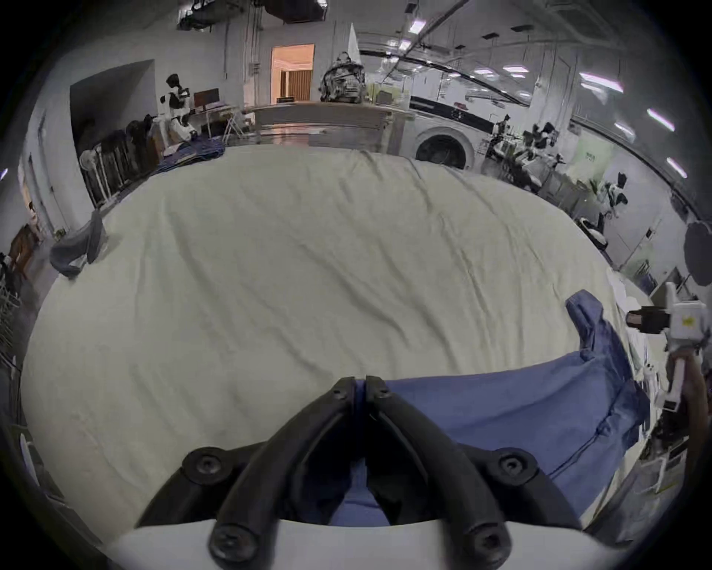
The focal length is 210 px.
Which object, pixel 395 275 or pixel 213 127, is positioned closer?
pixel 395 275

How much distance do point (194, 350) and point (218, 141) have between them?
0.86 metres

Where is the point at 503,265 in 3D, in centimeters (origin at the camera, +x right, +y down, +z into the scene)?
(26.7, -3.7, 32.5)

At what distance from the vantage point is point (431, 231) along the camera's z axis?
0.35 metres

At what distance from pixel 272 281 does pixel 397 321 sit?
0.15 m

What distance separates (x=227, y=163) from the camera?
1.640ft

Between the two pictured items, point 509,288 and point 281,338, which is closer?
point 281,338

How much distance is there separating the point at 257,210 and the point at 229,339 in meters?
0.25

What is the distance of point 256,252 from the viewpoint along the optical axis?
0.27m

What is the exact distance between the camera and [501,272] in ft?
1.02

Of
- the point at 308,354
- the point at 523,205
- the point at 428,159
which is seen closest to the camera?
the point at 308,354

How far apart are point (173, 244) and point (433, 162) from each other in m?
1.43

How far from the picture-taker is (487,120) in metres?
0.88

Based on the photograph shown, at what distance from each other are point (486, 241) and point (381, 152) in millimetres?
1091

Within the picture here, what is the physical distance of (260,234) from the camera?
29.5 cm

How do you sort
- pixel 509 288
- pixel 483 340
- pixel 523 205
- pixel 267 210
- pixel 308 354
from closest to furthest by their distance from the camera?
pixel 308 354
pixel 483 340
pixel 509 288
pixel 267 210
pixel 523 205

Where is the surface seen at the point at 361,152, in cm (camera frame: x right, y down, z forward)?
(1.7, -46.8, 65.2)

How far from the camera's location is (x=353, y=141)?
1127mm

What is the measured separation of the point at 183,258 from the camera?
244 mm

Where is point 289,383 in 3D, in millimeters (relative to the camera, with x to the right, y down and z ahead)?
(-61, 89, 174)

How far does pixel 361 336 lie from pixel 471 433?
0.14 meters

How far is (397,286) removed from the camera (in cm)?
26.3

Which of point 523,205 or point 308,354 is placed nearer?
point 308,354
